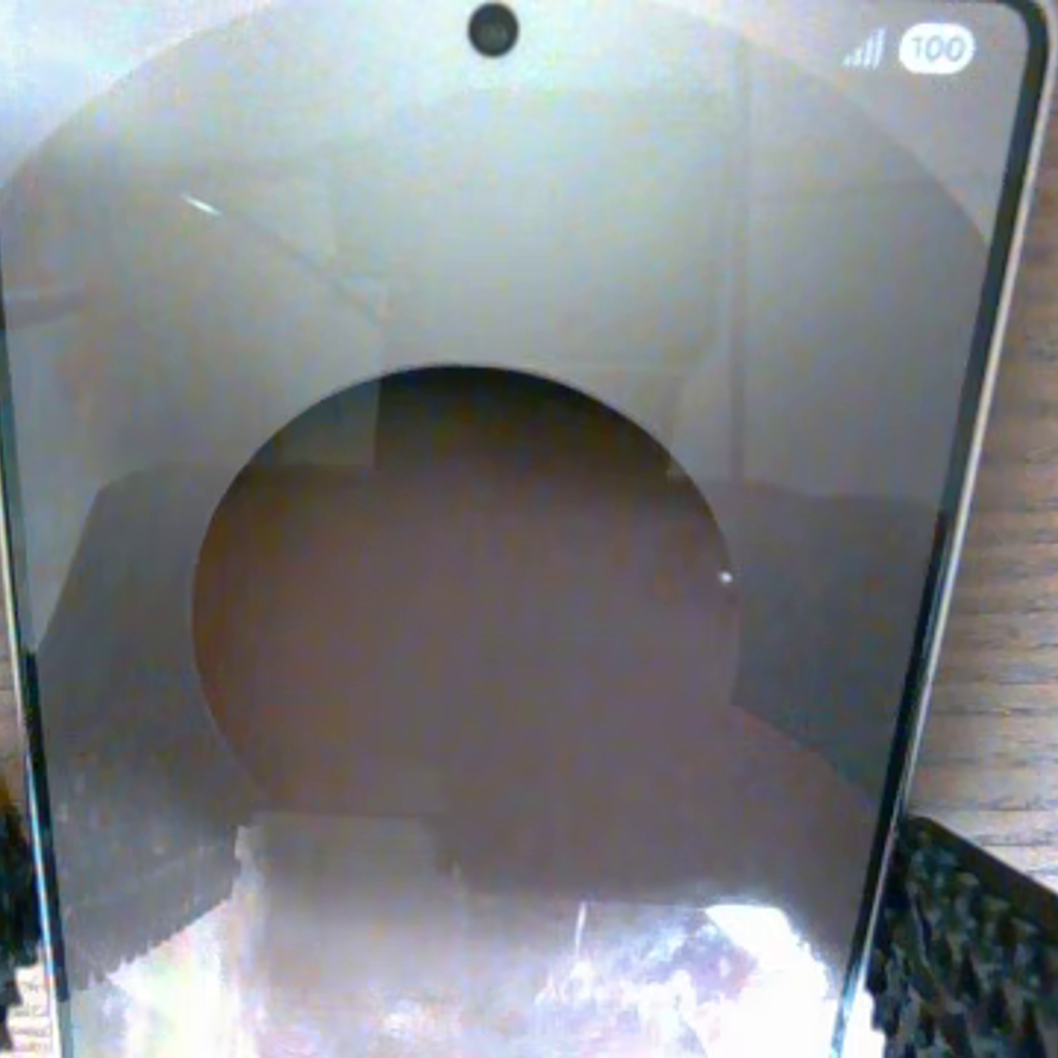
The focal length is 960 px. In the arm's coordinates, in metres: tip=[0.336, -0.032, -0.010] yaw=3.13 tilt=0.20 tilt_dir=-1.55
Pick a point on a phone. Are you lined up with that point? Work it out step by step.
Phone: pixel (492, 530)
Spot straight below the gripper: (459, 868)
Error right in the picture ~ 0.003 m
Error up in the picture ~ 0.037 m
Picture right, in the arm's axes = (cos(yaw), sin(yaw)) = (cos(3.13), sin(3.13)) = (-1.000, 0.012)
Picture up, in the arm's axes = (-sin(yaw), cos(yaw)) = (-0.012, -1.000)
Move = error right * picture right + error up * picture up = 0.003 * (-1.000, 0.012) + 0.037 * (-0.012, -1.000) = (-0.003, -0.037) m
Goal = tip + move = (0.336, -0.032) + (-0.003, -0.037) = (0.333, -0.069) m
Length of the move = sqrt((-0.003)**2 + (-0.037)**2) = 0.037 m
Lined up (within 0.02 m)? 0.037 >= 0.02, so no
